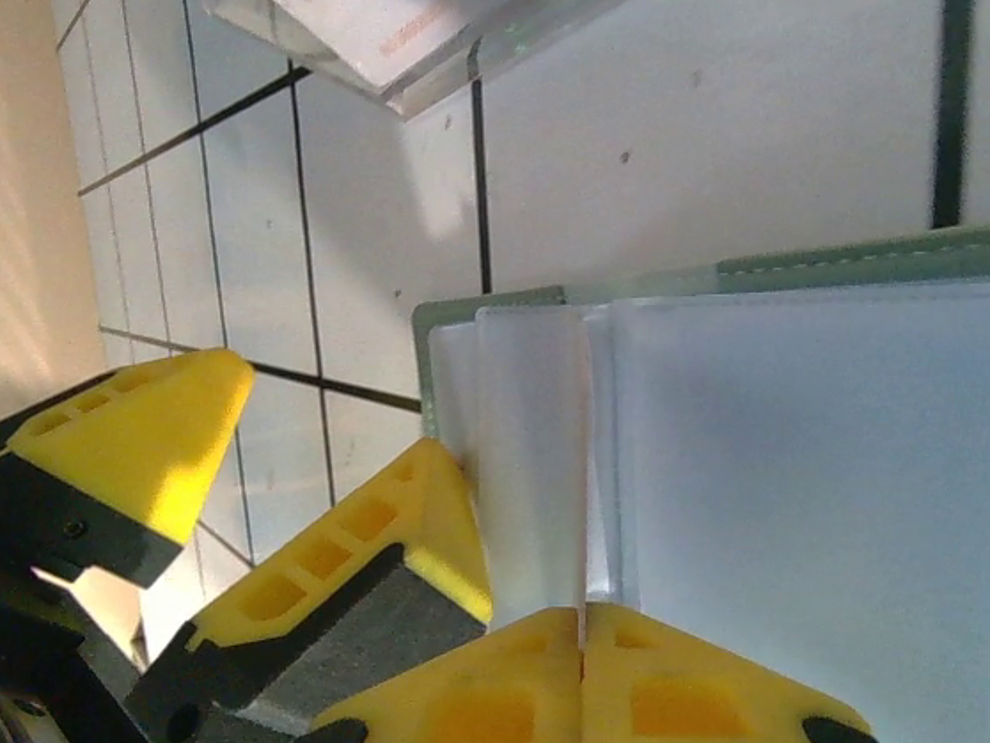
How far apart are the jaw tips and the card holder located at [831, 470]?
1.6 in
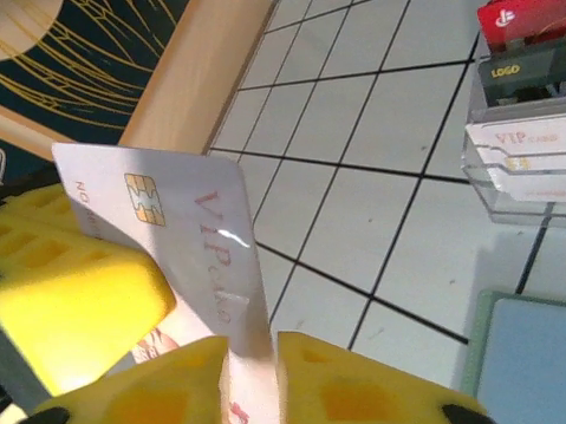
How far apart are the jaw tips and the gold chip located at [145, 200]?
1.5 in
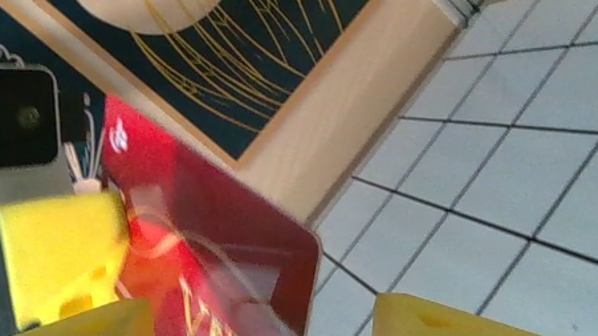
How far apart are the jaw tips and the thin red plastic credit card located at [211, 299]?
0.7 in
